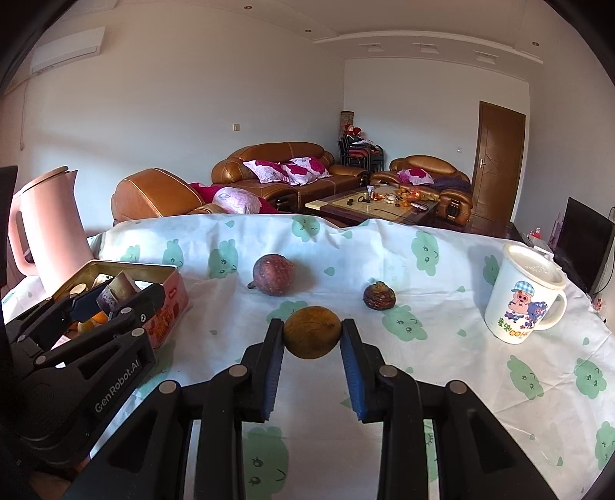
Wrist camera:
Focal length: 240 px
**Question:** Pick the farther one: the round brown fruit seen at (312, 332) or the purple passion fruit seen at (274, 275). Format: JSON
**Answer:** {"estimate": "purple passion fruit"}

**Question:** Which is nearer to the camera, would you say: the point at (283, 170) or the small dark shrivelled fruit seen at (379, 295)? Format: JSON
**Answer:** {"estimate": "small dark shrivelled fruit seen at (379, 295)"}

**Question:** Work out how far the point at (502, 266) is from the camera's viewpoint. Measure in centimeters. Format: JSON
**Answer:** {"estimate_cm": 21}

